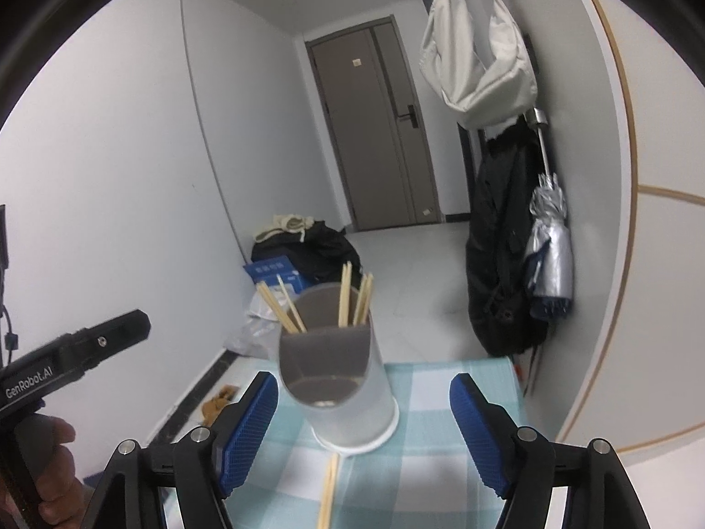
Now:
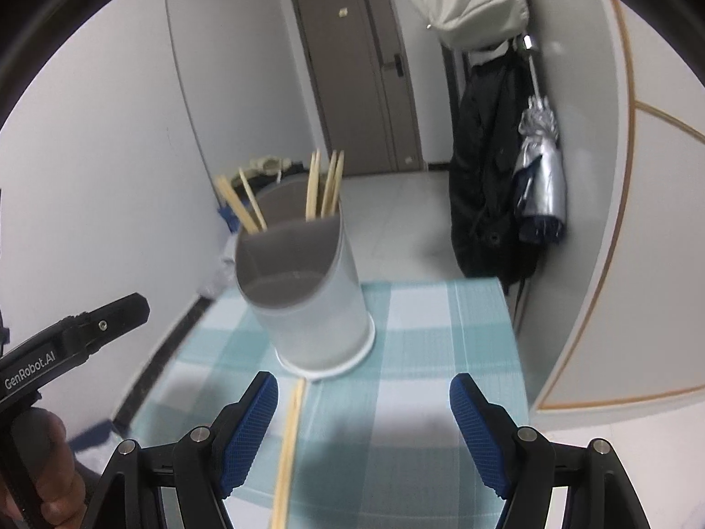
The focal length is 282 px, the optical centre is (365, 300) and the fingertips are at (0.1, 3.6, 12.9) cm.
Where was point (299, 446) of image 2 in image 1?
[335, 510]
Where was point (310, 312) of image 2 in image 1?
[346, 408]
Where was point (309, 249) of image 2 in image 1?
[344, 354]
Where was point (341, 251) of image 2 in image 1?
[371, 356]
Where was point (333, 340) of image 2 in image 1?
[364, 426]
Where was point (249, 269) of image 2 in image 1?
[292, 369]
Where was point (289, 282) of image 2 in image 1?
[327, 382]
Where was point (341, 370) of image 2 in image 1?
[370, 448]
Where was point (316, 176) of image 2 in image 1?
[348, 285]
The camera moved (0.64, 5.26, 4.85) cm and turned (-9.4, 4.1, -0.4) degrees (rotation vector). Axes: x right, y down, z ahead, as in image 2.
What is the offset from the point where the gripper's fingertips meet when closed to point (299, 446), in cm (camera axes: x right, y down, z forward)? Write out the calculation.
In image 1: (335, 510)
Lens distortion: significant, but it mostly cancels in the depth
Without the rotation = (335, 510) rotated by (9.4, -4.1, 0.4) degrees = (317, 447)
Disparity in x = 317 − 299 = 18 px
Pixels from centre = 317 − 365 = -48 px
Depth = (focal length × move right − pixels from centre × move ahead) / disparity = (282 × 0.64 − (-48) × 4.85) / 18 = (180.48 − (-232.8)) / 18 = 413.28 / 18 = 23.0 cm
Right of the camera ≈ -6.0 cm
Down from the camera ≈ 13.4 cm
From the fingertips = (right, down, depth) − fingertips = (-6.0, 13.4, 23.0) − (0.1, 3.6, 12.9) = (-6.1, 9.8, 10.1) cm
If I closed now, would that point be between the fingertips? no
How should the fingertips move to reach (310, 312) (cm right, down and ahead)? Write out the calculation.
In image 1: (346, 408)
Lens distortion: too large to triangulate
Estimated depth ≈ 22.4 cm
Right of the camera = (x − centre x) × depth / focal length = (310 − 365) × 22.4 / 282 = -4.4 cm
Down from the camera = (y − centre y) × depth / focal length = (312 − 300) × 22.4 / 282 = 1.0 cm
From the fingertips = (right, down, depth) − fingertips = (-4.4, 1.0, 22.4) − (0.1, 3.6, 12.9) = (-4.5, -2.6, 9.5) cm
If I closed now, would that point be between the fingertips? no
